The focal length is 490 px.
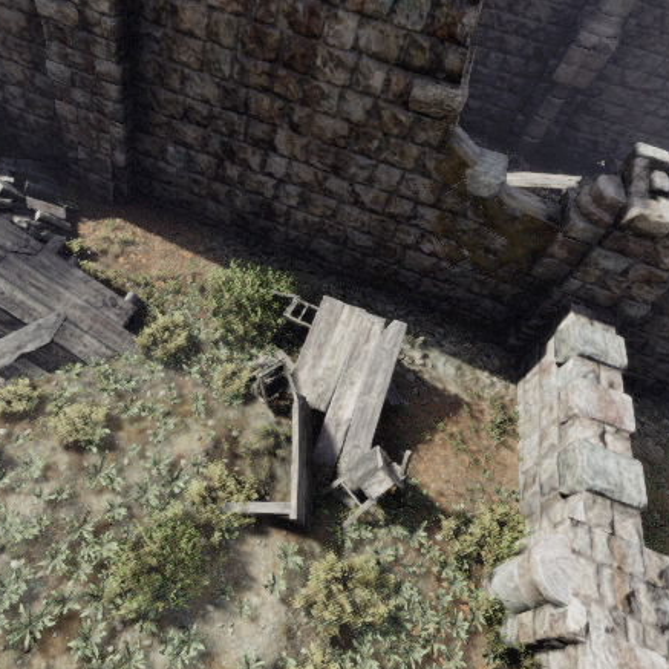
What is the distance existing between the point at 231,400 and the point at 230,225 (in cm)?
414

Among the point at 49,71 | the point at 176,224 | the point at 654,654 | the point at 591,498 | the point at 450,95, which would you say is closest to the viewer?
the point at 654,654

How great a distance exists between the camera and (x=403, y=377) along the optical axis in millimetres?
8818

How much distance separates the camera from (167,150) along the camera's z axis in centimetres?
893

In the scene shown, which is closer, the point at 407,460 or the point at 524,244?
the point at 407,460

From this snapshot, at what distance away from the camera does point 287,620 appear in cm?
571

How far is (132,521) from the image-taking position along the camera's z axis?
5840 mm

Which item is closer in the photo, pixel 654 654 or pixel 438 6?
pixel 654 654

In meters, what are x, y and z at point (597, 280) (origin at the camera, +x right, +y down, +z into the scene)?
(4.14, -0.85, 8.48)

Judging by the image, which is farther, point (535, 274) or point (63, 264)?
point (535, 274)

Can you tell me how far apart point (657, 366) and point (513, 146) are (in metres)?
9.40

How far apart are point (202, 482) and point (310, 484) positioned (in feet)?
4.84

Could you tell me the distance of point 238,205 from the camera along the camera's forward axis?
31.1ft

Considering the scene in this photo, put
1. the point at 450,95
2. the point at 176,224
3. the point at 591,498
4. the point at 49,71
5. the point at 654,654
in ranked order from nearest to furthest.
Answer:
1. the point at 654,654
2. the point at 591,498
3. the point at 450,95
4. the point at 49,71
5. the point at 176,224

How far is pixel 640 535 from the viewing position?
6.34m

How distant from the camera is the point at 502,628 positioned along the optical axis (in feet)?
20.9

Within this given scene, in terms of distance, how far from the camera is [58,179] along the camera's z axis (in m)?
9.61

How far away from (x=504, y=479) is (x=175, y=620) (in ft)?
17.3

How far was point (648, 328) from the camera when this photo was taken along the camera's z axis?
933 centimetres

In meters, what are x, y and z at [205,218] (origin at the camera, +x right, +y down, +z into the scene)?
(-2.69, -2.40, 9.89)

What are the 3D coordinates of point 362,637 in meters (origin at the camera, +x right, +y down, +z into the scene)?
(0.29, 3.60, 5.84)

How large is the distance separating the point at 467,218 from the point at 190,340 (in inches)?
200

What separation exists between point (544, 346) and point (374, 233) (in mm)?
3573
